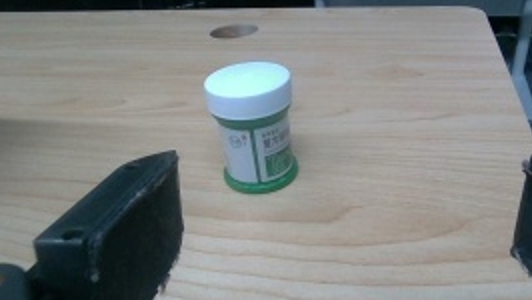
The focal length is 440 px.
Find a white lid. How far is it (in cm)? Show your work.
Location: (249, 87)
Opposite edges: (207, 91), (291, 91)
Size in pixels = 291 − 207 = 84 px
Real size ≈ 3.8 cm
Depth = focal length × real size / size in pixels = 440 × 3.8 / 84 = 19.9 cm
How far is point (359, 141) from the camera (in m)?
0.252
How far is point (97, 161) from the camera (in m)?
0.254
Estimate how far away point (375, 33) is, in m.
0.410
